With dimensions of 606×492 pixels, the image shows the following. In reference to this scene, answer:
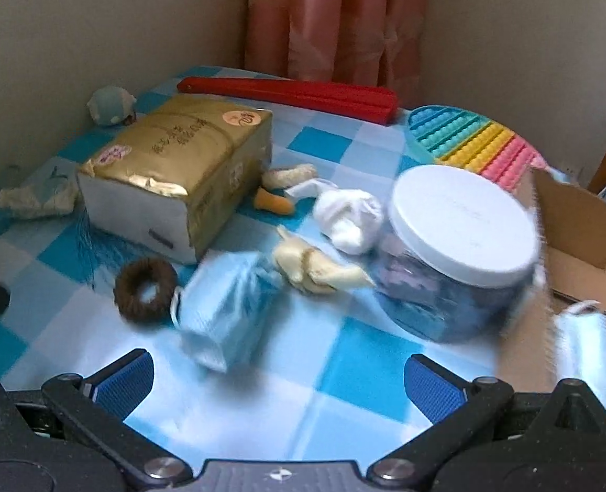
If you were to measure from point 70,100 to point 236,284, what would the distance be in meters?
0.306

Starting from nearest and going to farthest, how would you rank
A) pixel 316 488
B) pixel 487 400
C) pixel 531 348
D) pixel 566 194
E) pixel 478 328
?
1. pixel 316 488
2. pixel 487 400
3. pixel 531 348
4. pixel 478 328
5. pixel 566 194

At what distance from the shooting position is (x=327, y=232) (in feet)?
0.931

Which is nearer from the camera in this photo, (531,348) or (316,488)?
(316,488)

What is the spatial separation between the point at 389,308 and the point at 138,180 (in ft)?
0.582

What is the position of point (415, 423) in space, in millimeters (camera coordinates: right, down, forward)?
(63, 97, 194)

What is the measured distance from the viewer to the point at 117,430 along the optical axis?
0.063m

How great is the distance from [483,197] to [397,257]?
2.88 inches

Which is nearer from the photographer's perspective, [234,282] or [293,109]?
[234,282]

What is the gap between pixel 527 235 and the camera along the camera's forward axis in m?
0.212

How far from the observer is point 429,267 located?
0.204 meters

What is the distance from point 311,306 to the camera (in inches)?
9.65

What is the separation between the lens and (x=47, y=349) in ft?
0.637

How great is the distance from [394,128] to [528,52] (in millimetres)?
800

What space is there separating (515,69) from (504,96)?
0.095 metres

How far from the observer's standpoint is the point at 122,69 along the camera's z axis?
1.307ft

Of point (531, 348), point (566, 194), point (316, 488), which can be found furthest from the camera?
point (566, 194)

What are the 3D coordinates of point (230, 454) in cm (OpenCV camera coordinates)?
(-3.5, 10.3, 17.1)

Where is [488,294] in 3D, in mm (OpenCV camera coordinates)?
(106, 27, 204)

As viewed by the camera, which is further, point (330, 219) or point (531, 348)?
point (330, 219)

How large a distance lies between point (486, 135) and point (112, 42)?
46.7 cm

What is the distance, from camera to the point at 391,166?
0.379m

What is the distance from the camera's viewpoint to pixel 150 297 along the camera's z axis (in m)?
0.233
